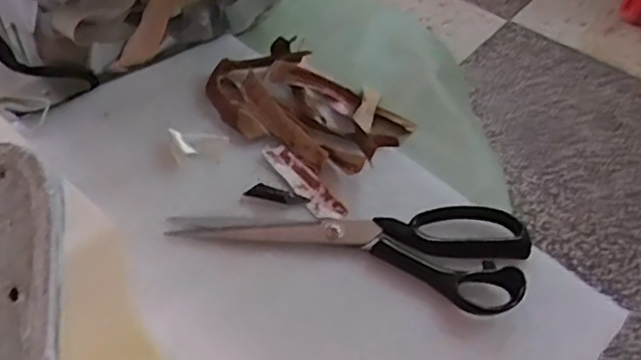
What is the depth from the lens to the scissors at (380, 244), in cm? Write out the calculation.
Edge pixels: (177, 230), (501, 313)
Real size across the line of sight ≈ 21.0 cm
Apparent size = √((501 − 177)² + (313 − 230)²) = 334 px
Focal length ≈ 640 px
Depth = focal length × real size / apparent size = 640 × 21.0 / 334 = 40.2 cm
